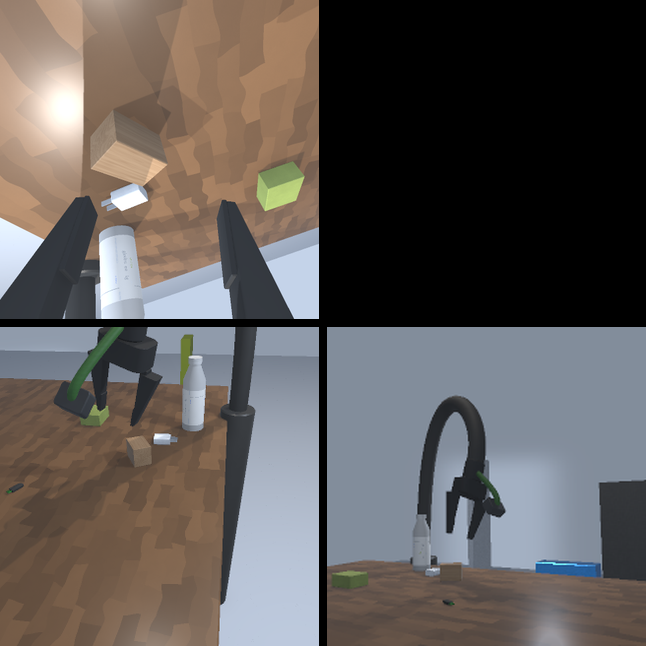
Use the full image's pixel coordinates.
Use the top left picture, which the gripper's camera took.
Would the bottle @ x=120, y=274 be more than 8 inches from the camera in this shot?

yes

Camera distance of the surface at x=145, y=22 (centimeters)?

That's 15.7 centimeters.

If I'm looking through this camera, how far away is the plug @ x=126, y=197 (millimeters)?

274 millimeters from the camera.

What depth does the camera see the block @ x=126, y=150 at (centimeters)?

Close to 18.4 centimeters.

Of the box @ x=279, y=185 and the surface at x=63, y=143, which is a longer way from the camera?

The farther one is the box @ x=279, y=185.

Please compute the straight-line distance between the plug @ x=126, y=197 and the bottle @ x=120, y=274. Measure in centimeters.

approx 10.9 centimeters

